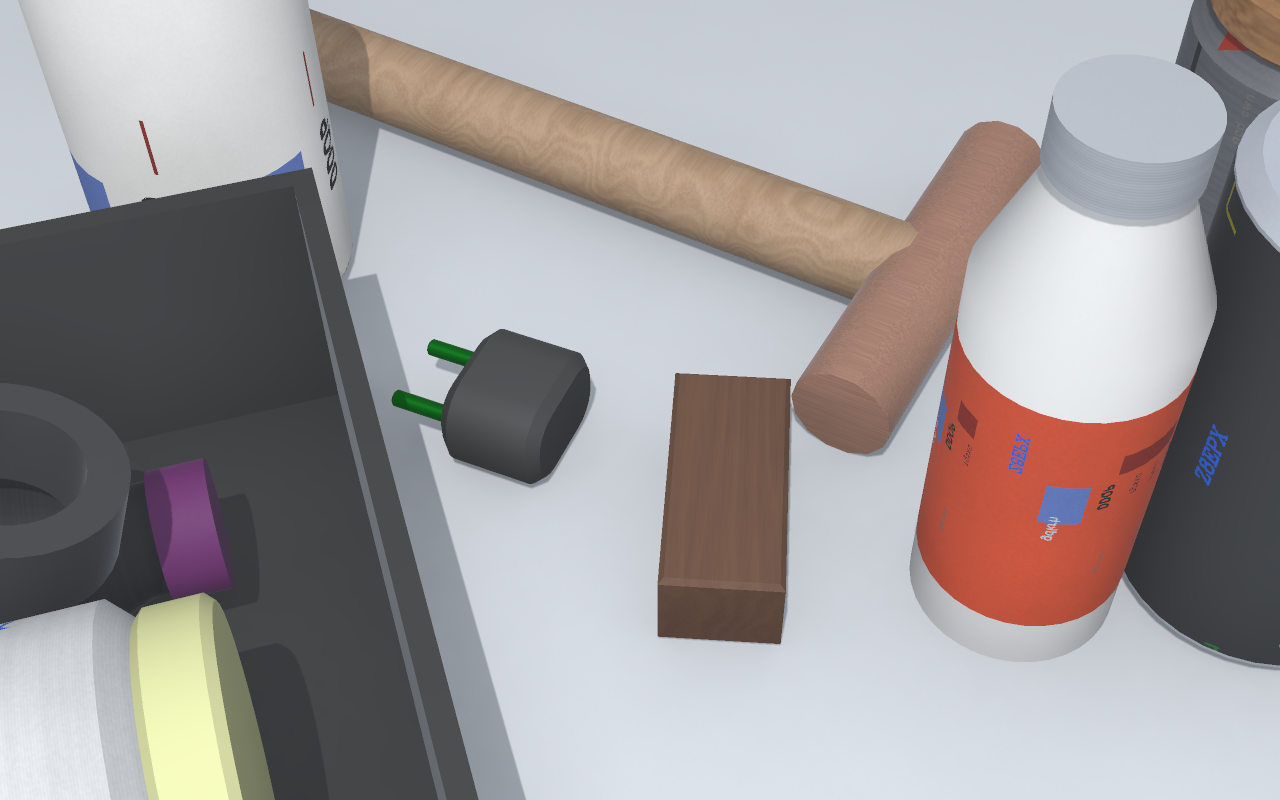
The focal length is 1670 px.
the block at pixel 725,510 z distance from camera (centimetres):
38
the bottle at pixel 1070,363 z distance from camera (centimetres):
31
the charger at pixel 508,403 z distance from camera (centimetres):
40
the point at 56,213 z distance from camera (centimetres):
49
